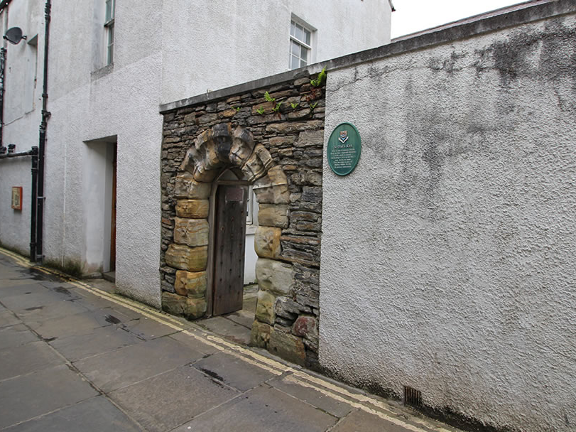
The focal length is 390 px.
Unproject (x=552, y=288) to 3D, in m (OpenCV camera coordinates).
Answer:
(1.74, 0.48, 2.66)

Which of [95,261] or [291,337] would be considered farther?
[95,261]

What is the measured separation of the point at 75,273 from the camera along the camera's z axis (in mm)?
7993

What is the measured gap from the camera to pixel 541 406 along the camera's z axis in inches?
107

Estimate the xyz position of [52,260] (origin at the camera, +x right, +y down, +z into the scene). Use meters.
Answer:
(-5.43, 1.02, 8.81)

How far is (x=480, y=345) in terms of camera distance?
2.94 meters

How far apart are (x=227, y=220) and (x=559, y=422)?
4.48 meters

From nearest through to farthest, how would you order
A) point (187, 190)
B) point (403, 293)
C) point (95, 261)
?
point (403, 293) → point (187, 190) → point (95, 261)

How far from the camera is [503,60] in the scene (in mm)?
2833

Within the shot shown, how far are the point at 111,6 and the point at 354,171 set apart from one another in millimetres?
6981

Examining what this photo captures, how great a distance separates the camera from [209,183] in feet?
18.3

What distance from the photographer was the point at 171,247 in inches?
227

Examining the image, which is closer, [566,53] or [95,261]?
[566,53]

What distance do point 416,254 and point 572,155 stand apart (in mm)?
1233

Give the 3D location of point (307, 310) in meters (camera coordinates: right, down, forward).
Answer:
(0.20, 0.97, 4.03)

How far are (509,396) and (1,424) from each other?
3794 millimetres

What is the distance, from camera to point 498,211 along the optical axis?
2861 mm

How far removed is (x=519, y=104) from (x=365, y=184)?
1.29 meters

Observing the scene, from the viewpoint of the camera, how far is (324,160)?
153 inches

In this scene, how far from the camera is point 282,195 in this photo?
13.9 feet

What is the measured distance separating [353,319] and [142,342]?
2.67m

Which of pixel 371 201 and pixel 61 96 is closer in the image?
pixel 371 201

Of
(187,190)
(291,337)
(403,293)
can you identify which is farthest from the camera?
(187,190)
